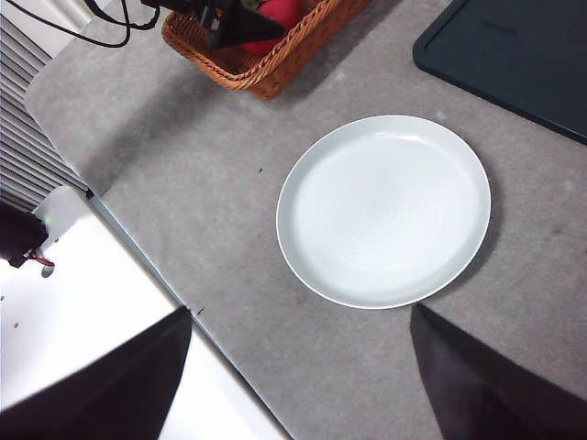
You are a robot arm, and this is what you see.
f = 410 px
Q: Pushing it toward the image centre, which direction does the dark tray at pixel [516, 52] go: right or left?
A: left
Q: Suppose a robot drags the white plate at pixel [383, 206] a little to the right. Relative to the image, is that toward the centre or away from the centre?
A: away from the centre
